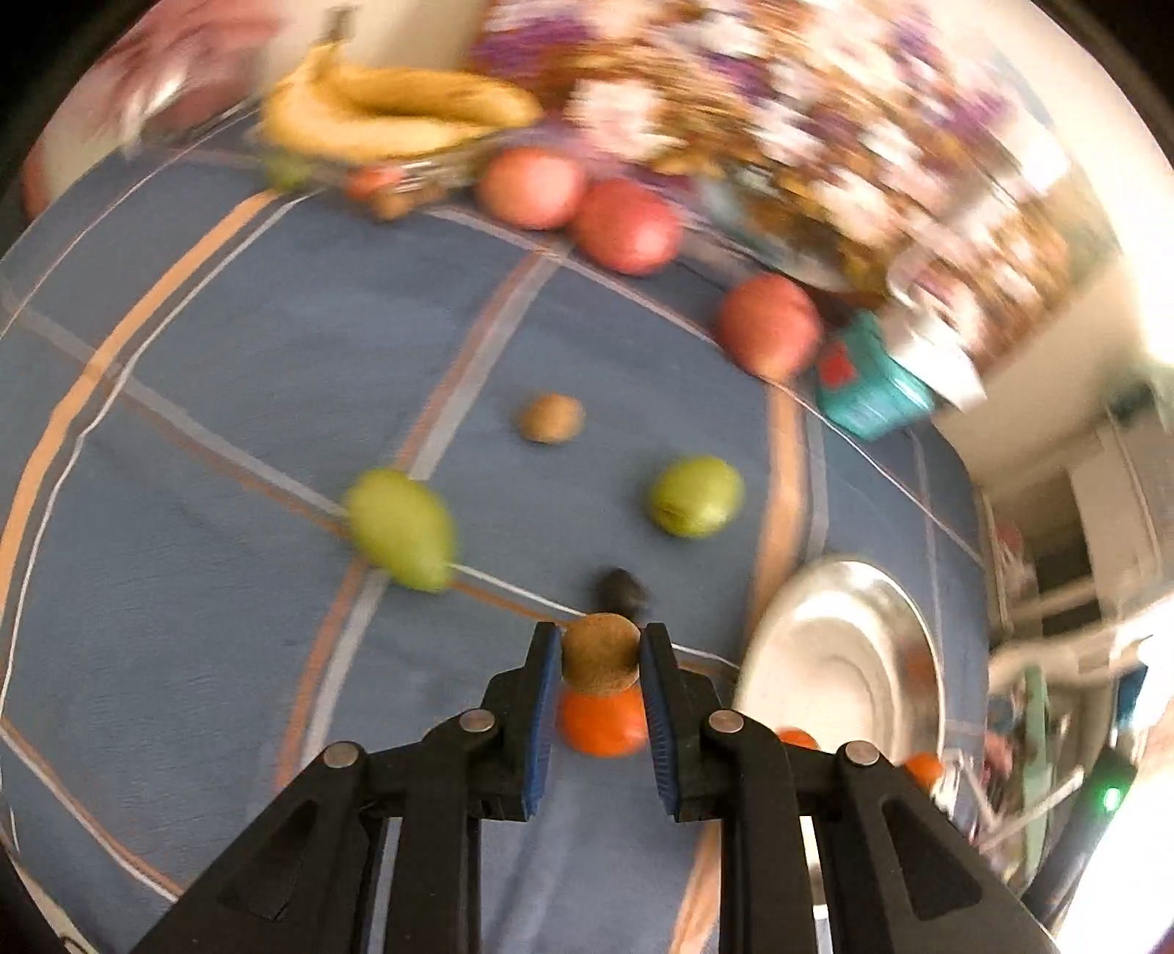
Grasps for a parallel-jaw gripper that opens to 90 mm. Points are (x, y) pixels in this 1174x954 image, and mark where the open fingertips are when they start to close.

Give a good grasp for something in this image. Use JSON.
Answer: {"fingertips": [[509, 426], [585, 427]]}

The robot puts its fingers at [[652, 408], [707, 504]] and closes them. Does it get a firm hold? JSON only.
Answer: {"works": false, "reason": "finger_hits_object"}

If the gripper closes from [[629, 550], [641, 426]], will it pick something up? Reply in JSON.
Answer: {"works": false, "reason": "slips"}

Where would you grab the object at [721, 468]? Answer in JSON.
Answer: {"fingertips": [[655, 454], [715, 550]]}

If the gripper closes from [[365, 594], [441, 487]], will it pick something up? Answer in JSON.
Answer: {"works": true}

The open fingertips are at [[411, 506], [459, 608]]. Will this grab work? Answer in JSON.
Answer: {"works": false, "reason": "finger_hits_object"}

